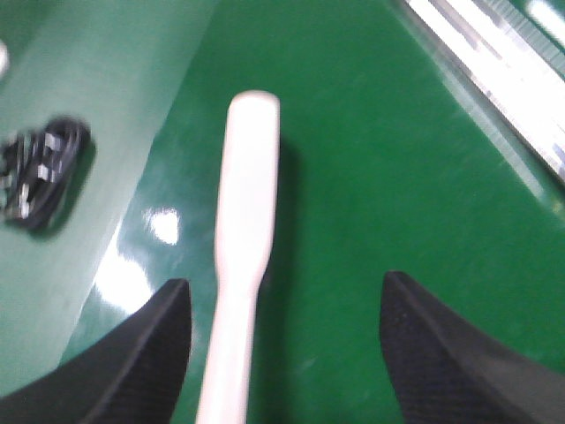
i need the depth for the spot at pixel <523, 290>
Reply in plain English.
The camera is 33.2 cm from the spot at pixel <523, 290>.
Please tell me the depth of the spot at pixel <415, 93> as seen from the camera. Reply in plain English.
It's about 40.6 cm away.
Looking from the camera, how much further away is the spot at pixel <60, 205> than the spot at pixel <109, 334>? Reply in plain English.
The spot at pixel <60, 205> sits 26.3 cm further back.
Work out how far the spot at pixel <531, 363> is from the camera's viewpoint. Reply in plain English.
The camera is 7.5 cm from the spot at pixel <531, 363>.
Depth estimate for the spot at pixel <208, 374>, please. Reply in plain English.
Somewhere near 23.5 cm.
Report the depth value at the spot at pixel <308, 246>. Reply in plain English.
Approximately 34.0 cm.
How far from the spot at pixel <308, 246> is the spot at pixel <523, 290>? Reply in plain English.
Estimated: 16.5 cm.
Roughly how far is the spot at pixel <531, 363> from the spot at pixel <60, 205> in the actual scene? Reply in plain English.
Somewhere around 35.3 cm.
